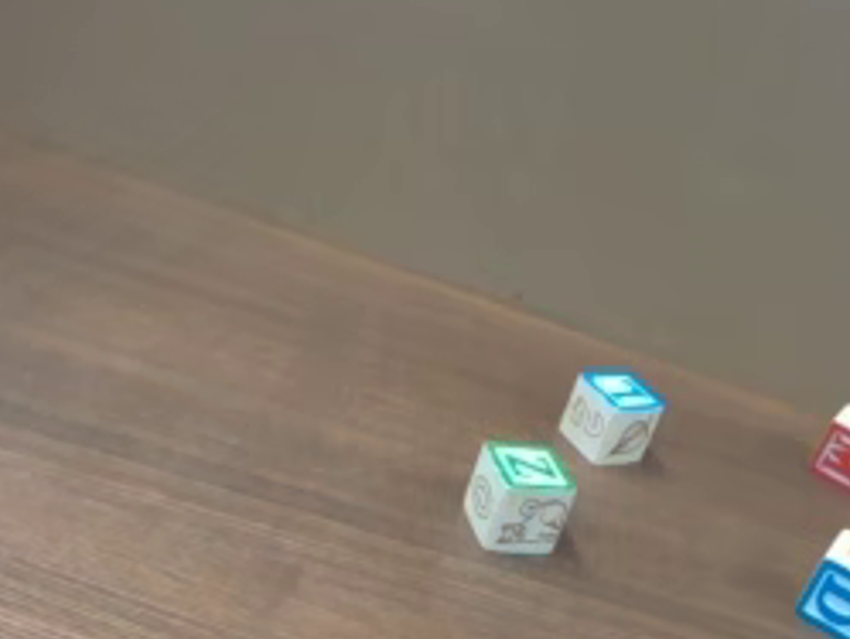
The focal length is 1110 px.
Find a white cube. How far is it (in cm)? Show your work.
Pixel: (517, 500)
Opposite edges: (520, 442), (520, 551)
Size in the image = 551 - 442 = 109 px
True size: about 4.2 cm
Depth = focal length * true size / size in the image = 1110 * 4.2 / 109 = 42.8 cm
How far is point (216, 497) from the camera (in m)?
0.404
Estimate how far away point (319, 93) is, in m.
0.591
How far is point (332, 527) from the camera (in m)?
0.410
